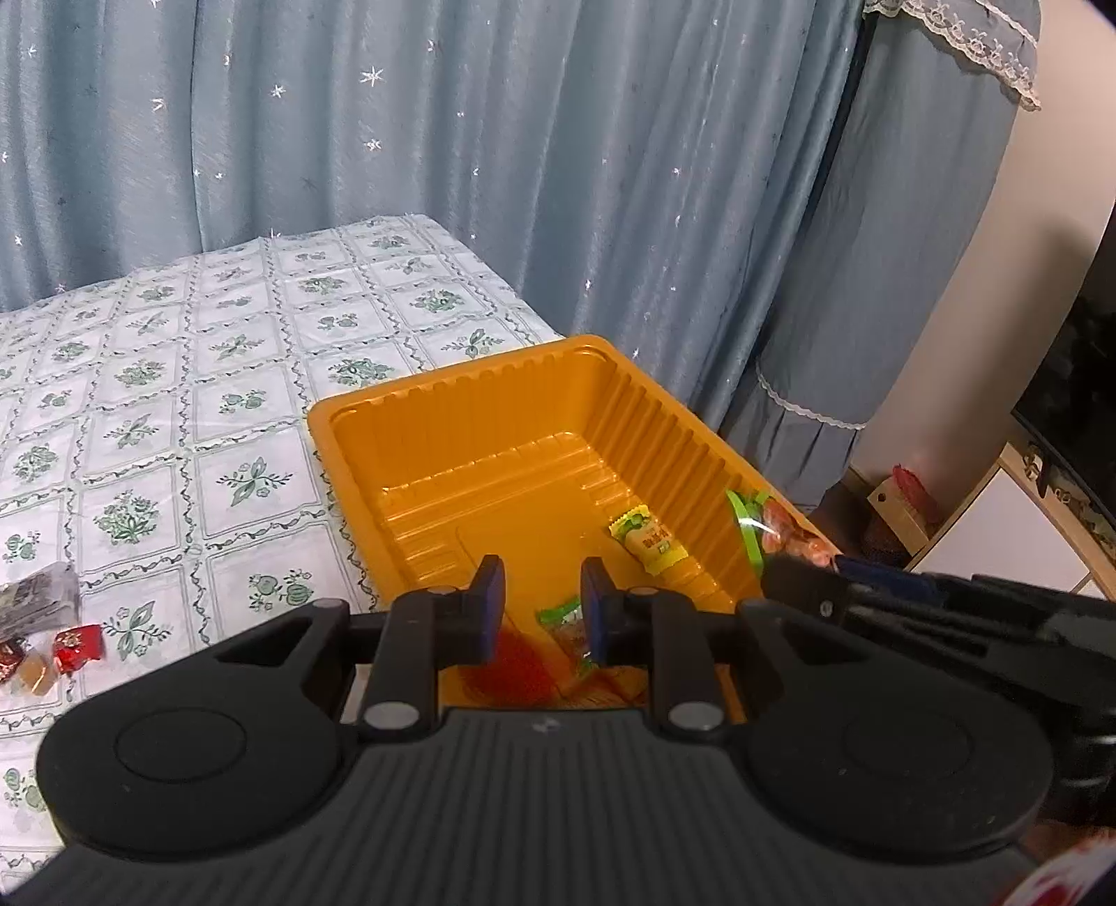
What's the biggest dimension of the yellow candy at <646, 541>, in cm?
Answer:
4.7 centimetres
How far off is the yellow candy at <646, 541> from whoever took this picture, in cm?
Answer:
30.9 centimetres
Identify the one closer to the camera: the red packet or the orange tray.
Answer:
The red packet
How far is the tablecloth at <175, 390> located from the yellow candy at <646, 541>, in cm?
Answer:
38.7 centimetres
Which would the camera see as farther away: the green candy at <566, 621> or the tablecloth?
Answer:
The tablecloth
